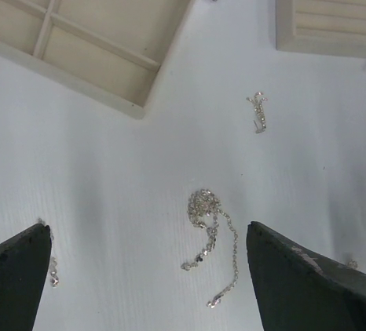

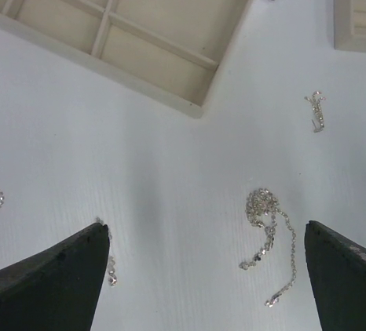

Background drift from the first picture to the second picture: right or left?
right
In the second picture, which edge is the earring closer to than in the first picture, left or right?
right
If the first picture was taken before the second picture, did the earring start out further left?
yes
